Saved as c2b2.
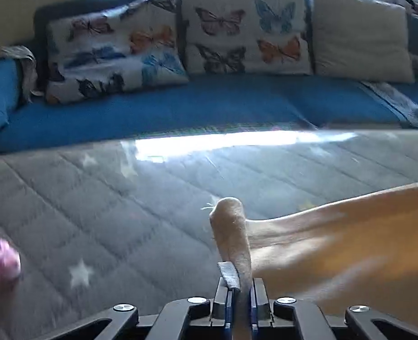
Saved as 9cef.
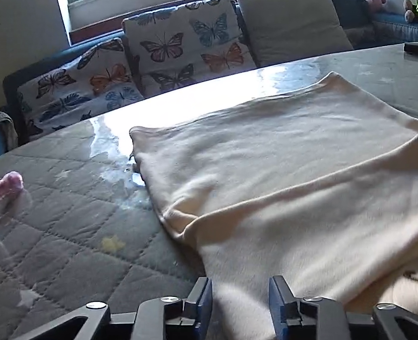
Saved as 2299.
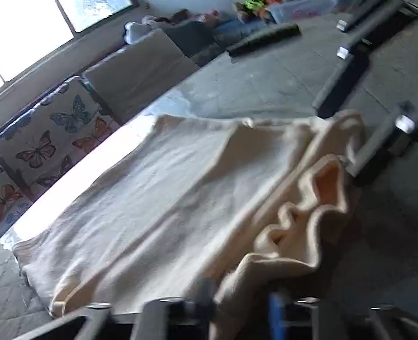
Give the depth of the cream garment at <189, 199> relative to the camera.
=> 272 mm
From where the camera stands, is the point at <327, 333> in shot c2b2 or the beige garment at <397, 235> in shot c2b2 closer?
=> the point at <327, 333> in shot c2b2
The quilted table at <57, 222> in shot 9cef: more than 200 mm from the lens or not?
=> yes
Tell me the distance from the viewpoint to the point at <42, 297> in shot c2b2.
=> 226 mm
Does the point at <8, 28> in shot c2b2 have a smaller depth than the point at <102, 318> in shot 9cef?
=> no
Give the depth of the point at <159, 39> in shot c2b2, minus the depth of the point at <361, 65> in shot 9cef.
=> 912 mm
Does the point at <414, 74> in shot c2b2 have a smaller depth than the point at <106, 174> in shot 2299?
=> no
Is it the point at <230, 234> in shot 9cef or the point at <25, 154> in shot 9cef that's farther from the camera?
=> the point at <25, 154> in shot 9cef
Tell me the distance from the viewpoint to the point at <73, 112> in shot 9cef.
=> 1495 mm
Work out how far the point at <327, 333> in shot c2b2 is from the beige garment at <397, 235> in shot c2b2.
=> 136 mm
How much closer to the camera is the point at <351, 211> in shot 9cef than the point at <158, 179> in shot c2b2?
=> 132 mm
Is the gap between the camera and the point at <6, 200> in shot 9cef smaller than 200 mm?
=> no
